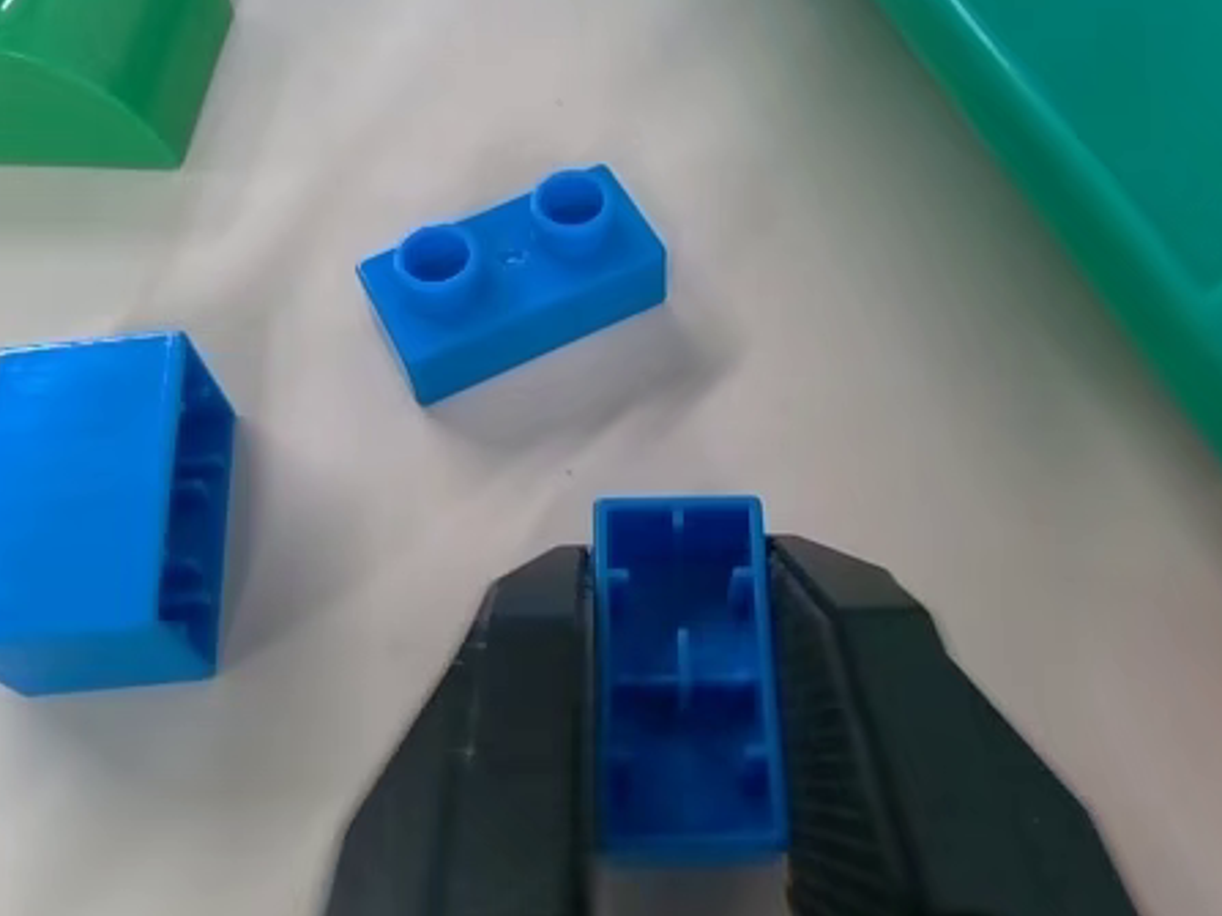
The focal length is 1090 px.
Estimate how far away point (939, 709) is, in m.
0.070
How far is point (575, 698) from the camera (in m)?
0.072
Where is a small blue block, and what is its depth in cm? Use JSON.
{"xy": [77, 583], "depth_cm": 9.4}
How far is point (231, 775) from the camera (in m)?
0.100
